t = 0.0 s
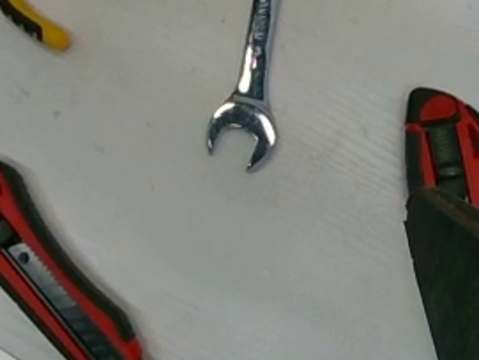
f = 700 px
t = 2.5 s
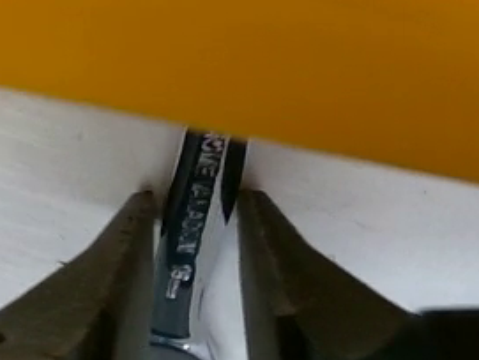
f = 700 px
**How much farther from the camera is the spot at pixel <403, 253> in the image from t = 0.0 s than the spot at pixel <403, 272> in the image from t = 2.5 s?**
16.5 centimeters

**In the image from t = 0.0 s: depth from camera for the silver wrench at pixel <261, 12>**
~35.1 centimeters

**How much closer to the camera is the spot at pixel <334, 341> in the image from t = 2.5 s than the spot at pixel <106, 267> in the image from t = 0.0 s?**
27.1 centimeters

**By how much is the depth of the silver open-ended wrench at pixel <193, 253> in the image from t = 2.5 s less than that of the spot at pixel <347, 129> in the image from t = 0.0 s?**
19.6 centimeters

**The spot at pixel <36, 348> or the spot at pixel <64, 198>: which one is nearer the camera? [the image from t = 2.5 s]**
The spot at pixel <36, 348>

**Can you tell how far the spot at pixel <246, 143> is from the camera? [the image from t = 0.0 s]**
~34.6 centimeters

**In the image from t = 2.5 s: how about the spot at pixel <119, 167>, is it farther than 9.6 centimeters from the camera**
Yes

